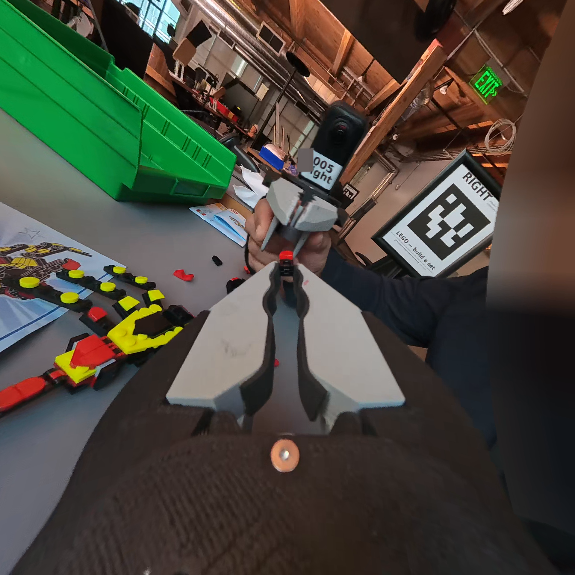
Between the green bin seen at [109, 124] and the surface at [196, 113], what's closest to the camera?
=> the green bin seen at [109, 124]
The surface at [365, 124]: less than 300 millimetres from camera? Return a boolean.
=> true
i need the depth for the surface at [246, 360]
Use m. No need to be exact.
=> 0.08 metres
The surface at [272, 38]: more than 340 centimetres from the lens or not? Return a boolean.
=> true
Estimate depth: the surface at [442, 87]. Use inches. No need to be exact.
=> 156 inches
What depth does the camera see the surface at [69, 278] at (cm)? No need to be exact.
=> 16 centimetres
